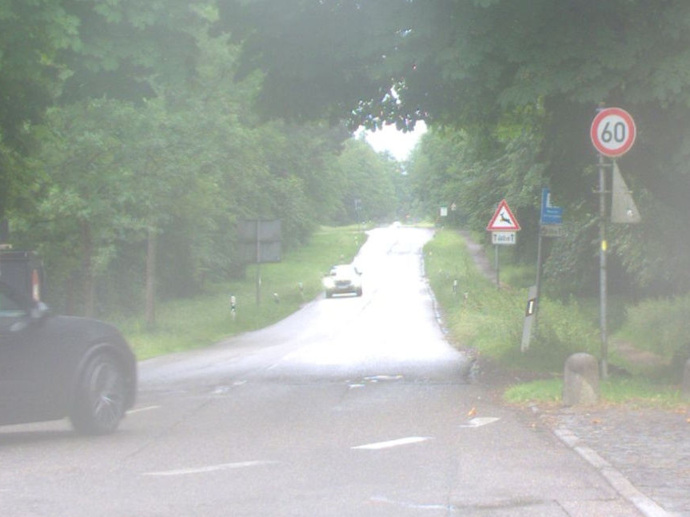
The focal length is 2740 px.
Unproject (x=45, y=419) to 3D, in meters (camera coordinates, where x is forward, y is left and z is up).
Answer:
(23.79, 2.59, -1.39)

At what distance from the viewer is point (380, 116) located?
44.2m

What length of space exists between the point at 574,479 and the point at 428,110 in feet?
74.8

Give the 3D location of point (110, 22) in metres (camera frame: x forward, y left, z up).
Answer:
(38.31, 3.25, 3.25)

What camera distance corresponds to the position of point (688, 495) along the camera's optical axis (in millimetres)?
17400

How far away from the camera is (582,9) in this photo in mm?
35561

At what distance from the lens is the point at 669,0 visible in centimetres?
3525

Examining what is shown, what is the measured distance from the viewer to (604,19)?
3554 centimetres

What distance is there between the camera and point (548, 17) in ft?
116

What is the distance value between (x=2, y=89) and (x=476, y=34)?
21.6ft

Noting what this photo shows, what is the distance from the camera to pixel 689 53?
35.2m

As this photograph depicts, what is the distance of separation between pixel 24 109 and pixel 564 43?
34.8ft

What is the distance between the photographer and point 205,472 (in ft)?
64.4

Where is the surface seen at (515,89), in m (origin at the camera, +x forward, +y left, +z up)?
(38.10, -2.37, 2.33)

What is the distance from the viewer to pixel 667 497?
55.9 feet
